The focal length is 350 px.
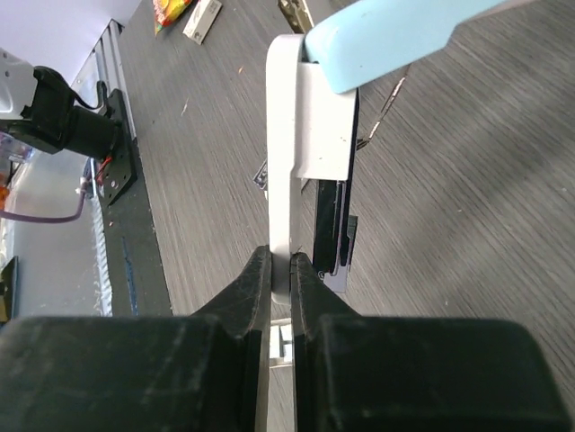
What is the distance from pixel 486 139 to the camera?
0.665ft

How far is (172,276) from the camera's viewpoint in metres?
0.366

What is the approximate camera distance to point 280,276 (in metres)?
0.133

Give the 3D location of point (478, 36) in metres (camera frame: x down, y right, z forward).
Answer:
(-0.113, 0.119, 0.219)

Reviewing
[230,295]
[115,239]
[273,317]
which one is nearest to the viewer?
[230,295]

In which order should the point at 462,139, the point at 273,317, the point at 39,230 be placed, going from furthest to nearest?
the point at 39,230 > the point at 273,317 > the point at 462,139

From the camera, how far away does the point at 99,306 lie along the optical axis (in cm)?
44.8

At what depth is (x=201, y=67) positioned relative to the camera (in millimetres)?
425

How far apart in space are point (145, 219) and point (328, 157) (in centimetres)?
36.3

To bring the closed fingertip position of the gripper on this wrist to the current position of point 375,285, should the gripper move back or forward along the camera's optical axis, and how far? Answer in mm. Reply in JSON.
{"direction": "forward", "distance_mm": 77}

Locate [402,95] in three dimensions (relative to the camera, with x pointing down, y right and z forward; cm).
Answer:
(-8.3, 7.9, 24.4)

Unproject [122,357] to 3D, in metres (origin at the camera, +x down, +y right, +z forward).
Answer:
(0.013, -0.015, 0.031)

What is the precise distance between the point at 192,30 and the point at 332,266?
0.401 m

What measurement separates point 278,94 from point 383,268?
0.153 metres

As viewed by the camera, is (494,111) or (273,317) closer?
(494,111)

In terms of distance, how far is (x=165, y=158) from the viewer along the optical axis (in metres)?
0.430

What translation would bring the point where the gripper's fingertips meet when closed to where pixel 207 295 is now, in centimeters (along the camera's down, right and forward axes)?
(5.6, -7.3, 17.6)

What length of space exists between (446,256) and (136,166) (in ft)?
1.343

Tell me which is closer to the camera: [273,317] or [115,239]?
[273,317]

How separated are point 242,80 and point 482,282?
29.4 centimetres

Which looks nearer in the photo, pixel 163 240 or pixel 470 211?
pixel 470 211

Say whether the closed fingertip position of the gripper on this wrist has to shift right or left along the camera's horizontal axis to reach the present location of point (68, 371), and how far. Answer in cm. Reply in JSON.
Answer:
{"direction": "left", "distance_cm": 1.7}

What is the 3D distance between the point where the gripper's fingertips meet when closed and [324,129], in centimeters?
6.0

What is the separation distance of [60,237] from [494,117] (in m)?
0.646

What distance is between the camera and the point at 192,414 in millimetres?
37

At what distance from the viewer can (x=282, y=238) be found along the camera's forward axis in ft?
0.419

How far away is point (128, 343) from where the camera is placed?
0.032 m
